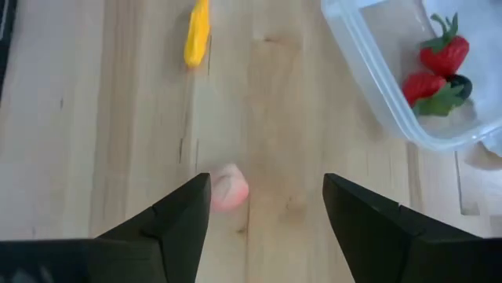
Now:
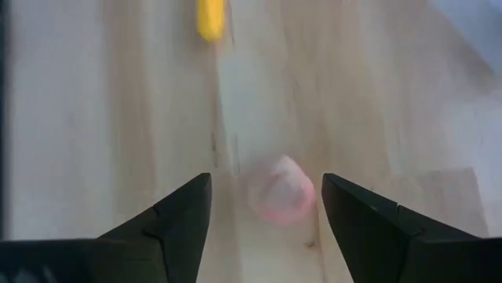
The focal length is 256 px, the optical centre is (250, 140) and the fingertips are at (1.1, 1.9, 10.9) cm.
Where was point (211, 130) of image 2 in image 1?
[180, 135]
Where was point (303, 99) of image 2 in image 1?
[254, 123]
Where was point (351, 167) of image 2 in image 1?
[278, 179]
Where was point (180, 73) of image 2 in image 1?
[162, 87]
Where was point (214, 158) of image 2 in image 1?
[179, 156]
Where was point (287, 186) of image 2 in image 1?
[229, 184]
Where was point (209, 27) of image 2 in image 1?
[193, 56]
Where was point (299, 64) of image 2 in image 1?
[256, 97]
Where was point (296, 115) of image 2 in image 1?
[247, 134]
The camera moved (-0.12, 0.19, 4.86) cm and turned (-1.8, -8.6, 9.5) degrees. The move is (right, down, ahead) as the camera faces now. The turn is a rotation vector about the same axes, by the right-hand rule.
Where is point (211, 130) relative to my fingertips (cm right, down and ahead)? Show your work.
In image 1: (180, 135)
Lens distortion: small
With the camera's turn undone = (180, 135) rotated by (1.8, 8.6, -9.5) degrees = (219, 135)
Parallax in x = 219 - 211 = 8 px, too small to triangulate
Depth: about 15.0 cm
Right of the camera = (x - centre x) * depth / focal length = (211 - 250) * 15.0 / 256 = -2.3 cm
Down from the camera = (y - centre y) * depth / focal length = (130 - 140) * 15.0 / 256 = -0.6 cm
From the fingertips = (right, down, depth) - fingertips = (-2.3, -0.6, 15.0) - (1.1, 1.9, 10.9) = (-3.4, -2.5, 4.1) cm
Would closing now pinch that exact spot? no
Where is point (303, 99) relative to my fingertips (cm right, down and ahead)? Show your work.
In image 1: (254, 123)
Lens distortion: small
With the camera's turn undone = (254, 123) rotated by (1.8, 8.6, -9.5) degrees = (289, 111)
Parallax in x = 289 - 303 = -14 px
Pixels from centre = 289 - 250 = 39 px
Depth = (focal length * move right - pixels from centre * move ahead) / parallax = (256 * (-0.12) - 39 * 4.86) / (-14) = (-30.72 - 189.54) / (-14) = -220.26 / (-14) = 15.7 cm
Right of the camera = (x - centre x) * depth / focal length = (303 - 250) * 15.7 / 256 = 3.3 cm
Down from the camera = (y - centre y) * depth / focal length = (99 - 140) * 15.7 / 256 = -2.5 cm
From the fingertips = (right, down, depth) - fingertips = (3.3, -2.5, 15.7) - (1.1, 1.9, 10.9) = (2.2, -4.4, 4.8) cm
Would closing now pinch that exact spot? no
